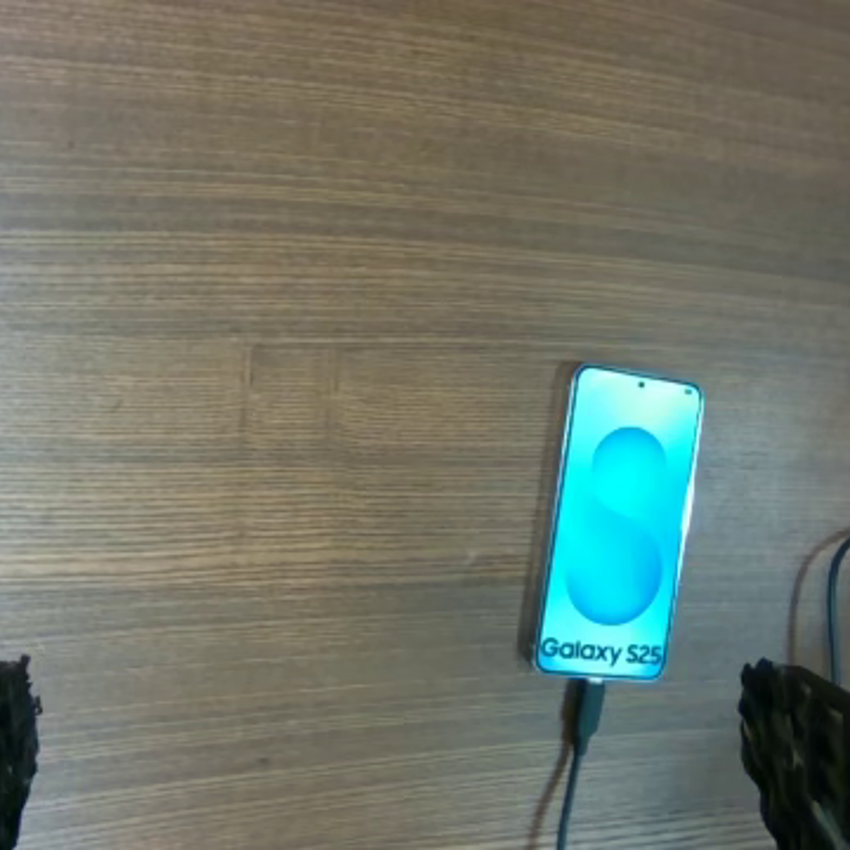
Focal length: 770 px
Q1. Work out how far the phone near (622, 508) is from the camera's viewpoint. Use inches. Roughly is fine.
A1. around 14in

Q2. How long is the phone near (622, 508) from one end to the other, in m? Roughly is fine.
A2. around 0.14m

